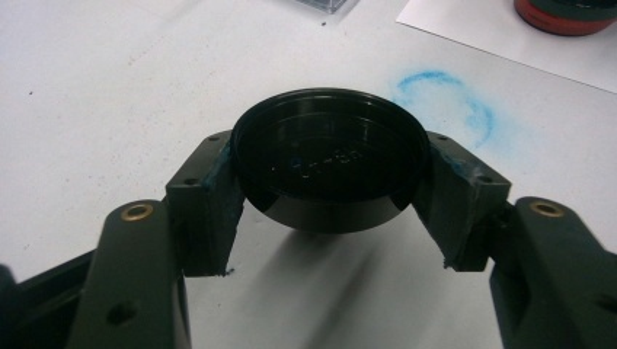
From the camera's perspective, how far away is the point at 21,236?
0.136 m

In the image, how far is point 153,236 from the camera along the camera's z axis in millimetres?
60

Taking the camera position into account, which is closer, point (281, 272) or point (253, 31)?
point (281, 272)

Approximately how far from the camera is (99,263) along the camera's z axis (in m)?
0.053

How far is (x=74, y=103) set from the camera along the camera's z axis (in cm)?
16.8

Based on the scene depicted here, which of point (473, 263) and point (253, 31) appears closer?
point (473, 263)

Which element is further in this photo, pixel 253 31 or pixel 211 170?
pixel 253 31

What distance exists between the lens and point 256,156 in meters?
0.092

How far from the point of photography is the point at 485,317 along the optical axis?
109 mm

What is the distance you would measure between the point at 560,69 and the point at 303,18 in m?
0.137

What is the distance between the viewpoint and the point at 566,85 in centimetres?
14.9

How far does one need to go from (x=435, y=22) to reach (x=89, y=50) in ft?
0.661

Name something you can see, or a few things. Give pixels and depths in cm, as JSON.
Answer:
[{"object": "round black plastic cap", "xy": [329, 156], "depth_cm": 9.5}]

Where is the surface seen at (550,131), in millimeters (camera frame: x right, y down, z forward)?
(108, -19, 139)

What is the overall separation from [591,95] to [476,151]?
6.5cm

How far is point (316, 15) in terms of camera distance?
0.605ft

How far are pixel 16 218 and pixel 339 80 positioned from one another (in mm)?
162

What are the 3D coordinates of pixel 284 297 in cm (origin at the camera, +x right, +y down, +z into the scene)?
(-0.9, 4.5, 11.7)
